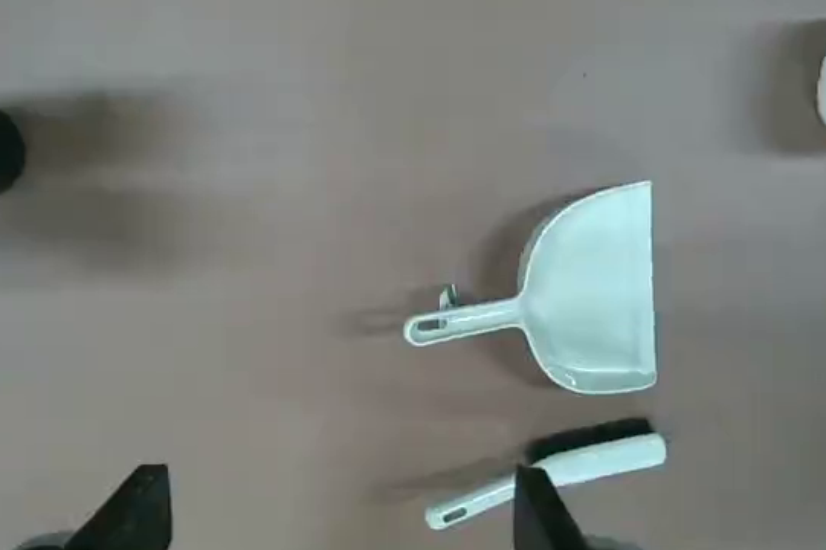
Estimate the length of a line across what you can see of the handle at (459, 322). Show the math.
True size: about 12.6 cm
Opposite edges: (403, 334), (518, 310)
Apparent size = sqrt((518 - 403)^2 + (334 - 310)^2) = 117 px
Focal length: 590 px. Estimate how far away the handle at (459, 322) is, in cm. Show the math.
Depth = focal length * true size / apparent size = 590 * 12.6 / 117 = 63.5 cm
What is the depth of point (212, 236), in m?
0.642
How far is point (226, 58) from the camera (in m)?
0.607
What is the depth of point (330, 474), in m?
0.701
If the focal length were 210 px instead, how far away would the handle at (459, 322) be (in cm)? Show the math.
Depth = focal length * true size / apparent size = 210 * 12.6 / 117 = 22.6 cm
